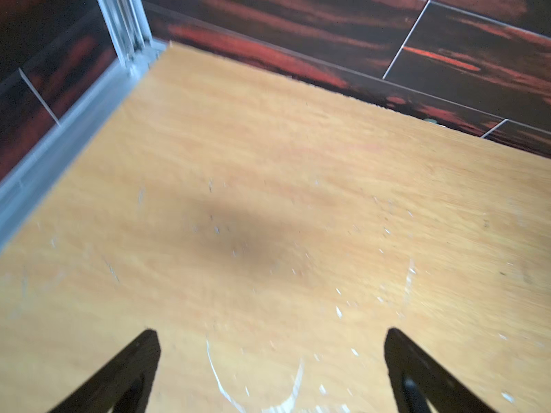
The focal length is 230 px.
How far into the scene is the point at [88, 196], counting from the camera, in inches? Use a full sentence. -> Seen from the camera, the point at [88, 196] lies at a depth of 10.5 inches.
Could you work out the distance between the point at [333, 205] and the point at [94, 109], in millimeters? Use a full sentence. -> Going straight from the point at [333, 205] to the point at [94, 109] covers 393 millimeters.
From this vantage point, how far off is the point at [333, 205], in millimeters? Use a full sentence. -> From the lens, the point at [333, 205] is about 323 millimeters away.
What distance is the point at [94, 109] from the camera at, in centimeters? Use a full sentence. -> Measured from the camera, the point at [94, 109] is 35.3 centimeters away.
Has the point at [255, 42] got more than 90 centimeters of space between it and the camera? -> nope
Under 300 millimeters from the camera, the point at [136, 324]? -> yep
